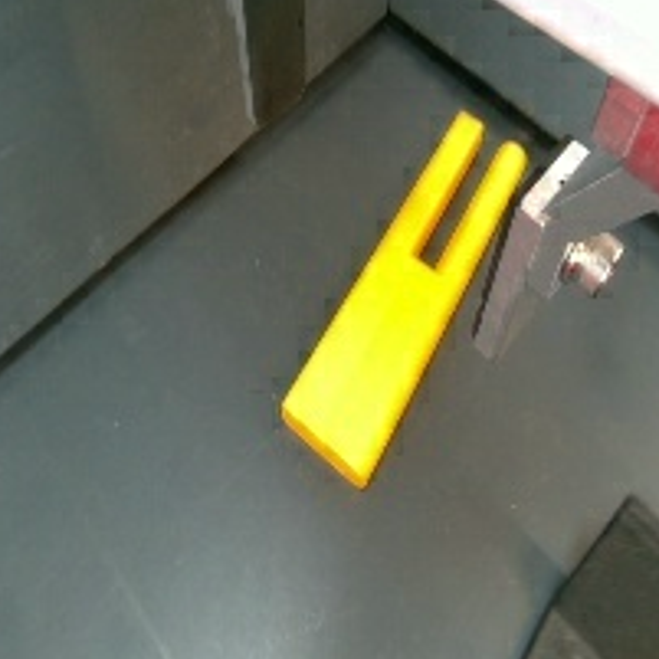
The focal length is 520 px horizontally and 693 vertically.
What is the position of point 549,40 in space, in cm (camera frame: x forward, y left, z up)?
(25.8, -11.4, 11.2)

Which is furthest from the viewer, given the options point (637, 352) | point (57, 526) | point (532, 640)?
point (637, 352)

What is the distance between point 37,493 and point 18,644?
0.040 m

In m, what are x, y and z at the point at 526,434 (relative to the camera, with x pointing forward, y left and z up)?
(0.210, -0.081, -0.032)

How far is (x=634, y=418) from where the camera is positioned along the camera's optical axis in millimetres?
212

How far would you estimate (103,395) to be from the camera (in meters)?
0.219

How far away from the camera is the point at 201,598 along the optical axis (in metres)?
0.189

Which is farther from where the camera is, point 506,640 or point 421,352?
point 421,352

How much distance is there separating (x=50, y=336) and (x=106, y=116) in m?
0.077

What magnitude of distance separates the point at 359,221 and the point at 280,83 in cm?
11.1

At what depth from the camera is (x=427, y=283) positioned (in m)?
0.221

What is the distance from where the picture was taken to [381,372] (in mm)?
206

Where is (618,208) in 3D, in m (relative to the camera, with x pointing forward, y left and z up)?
(0.096, -0.056, 0.018)

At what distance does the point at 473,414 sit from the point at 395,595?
0.209ft

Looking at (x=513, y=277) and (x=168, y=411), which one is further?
(x=168, y=411)

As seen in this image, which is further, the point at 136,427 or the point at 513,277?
the point at 136,427

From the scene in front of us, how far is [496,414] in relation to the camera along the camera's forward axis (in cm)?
21.4

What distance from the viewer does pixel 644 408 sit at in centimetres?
21.3

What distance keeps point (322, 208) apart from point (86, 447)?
13.3cm

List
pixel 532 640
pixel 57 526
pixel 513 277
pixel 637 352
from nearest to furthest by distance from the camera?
pixel 513 277
pixel 532 640
pixel 57 526
pixel 637 352

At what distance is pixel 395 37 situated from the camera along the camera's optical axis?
30.5 cm

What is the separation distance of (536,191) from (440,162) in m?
0.147

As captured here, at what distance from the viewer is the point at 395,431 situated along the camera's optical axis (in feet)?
0.694
